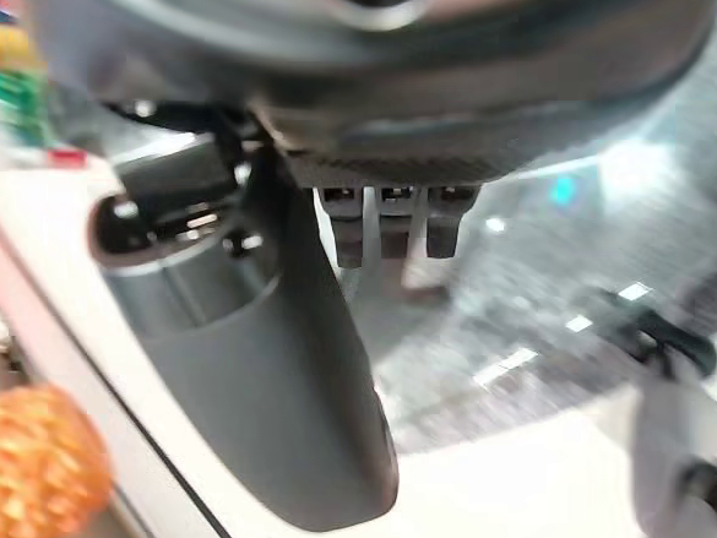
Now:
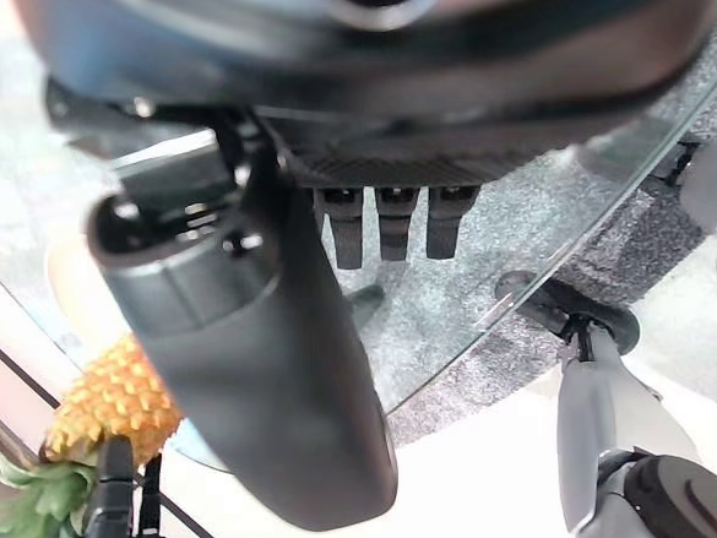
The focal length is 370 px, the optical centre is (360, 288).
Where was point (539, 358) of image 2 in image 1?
[603, 377]
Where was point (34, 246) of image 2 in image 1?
hidden
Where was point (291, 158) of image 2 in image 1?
on the gripper
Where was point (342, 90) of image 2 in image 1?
on the gripper
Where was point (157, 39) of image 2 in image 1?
on the gripper
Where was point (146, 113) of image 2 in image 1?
on the gripper
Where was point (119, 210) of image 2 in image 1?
on the gripper
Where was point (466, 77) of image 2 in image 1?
on the gripper
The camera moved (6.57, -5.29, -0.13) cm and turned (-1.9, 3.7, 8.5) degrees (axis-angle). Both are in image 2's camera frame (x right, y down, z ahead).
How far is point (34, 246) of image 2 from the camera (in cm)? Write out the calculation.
Match in image 1: hidden, so can't triangulate
Estimated depth ≈ 45.2 cm
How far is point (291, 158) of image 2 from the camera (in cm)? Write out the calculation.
Match in image 1: it moves with the camera, so can't triangulate
Estimated depth ≈ 6.2 cm
